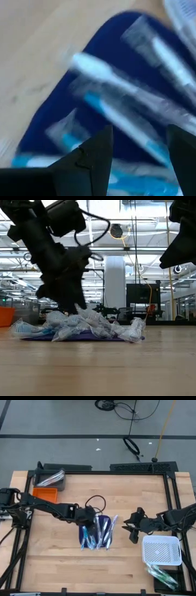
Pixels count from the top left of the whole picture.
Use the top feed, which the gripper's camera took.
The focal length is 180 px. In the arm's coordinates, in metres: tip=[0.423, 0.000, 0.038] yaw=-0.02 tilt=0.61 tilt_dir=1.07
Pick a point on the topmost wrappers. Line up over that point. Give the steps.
Topmost wrappers: pixel (165, 103)
Spot straight below the gripper: (124, 130)
Gap right in the image ≈ 0.036 m
Gap up in the image ≈ 0.023 m
Image right, in the arm's axes = (cos(yaw), sin(yaw)) = (cos(-0.02), sin(-0.02)) = (1.000, -0.020)
Image up, in the arm's axes = (-sin(yaw), cos(yaw)) = (0.020, 1.000)
Move = gap right × image right + gap up × image up = 0.036 × (1.000, -0.020) + 0.023 × (0.020, 1.000) = (0.036, 0.022) m
Target = tip + move = (0.423, 0.000) + (0.036, 0.022) = (0.459, 0.022) m
Distance to move = √(0.036² + 0.022²) = 0.042 m
Lined up already (within 0.02 m)? 0.042 ≥ 0.02, so no
